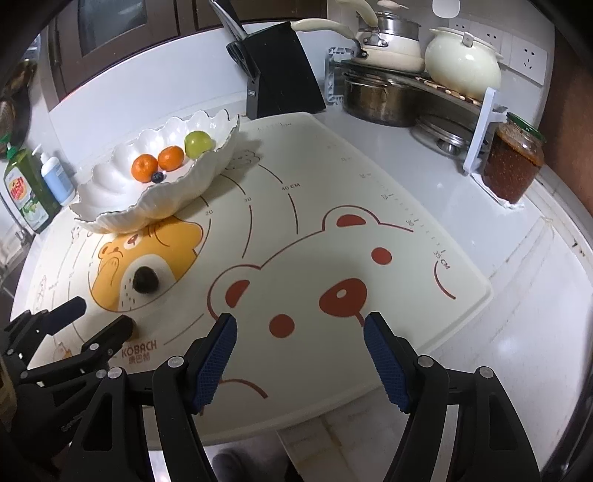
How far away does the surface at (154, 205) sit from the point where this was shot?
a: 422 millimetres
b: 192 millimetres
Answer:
b
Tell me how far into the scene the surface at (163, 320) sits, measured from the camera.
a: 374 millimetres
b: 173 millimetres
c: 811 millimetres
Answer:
b
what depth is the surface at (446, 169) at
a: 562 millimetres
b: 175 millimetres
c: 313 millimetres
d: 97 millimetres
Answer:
c
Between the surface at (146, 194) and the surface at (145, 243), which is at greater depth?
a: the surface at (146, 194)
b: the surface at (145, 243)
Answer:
b
